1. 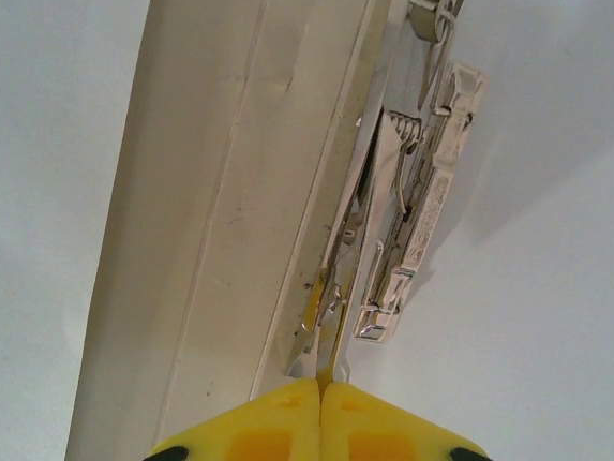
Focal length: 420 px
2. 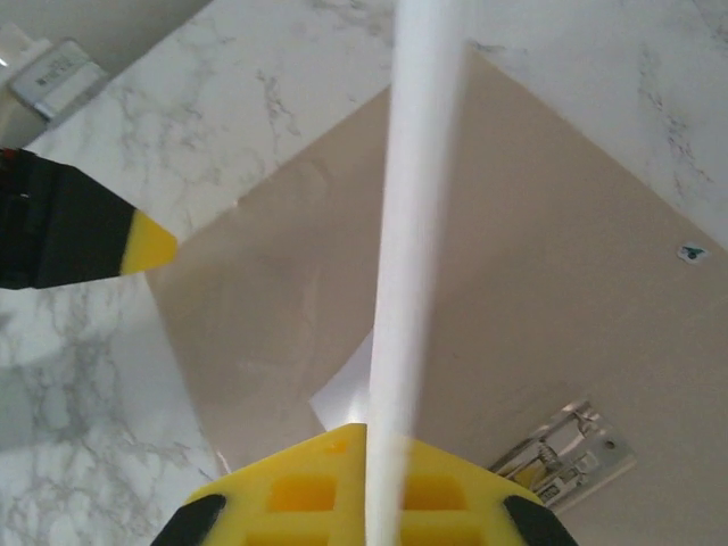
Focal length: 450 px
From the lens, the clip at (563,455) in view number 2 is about 22.2 centimetres away.
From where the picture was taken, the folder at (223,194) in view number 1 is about 9.1 centimetres away.
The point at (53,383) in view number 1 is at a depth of 9.4 centimetres.
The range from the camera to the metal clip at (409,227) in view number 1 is 9.3 centimetres.
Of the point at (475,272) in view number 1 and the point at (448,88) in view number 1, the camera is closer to the point at (448,88) in view number 1.
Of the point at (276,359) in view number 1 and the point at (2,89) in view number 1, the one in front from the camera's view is the point at (2,89) in view number 1.
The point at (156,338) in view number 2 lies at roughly 33.7 centimetres from the camera.
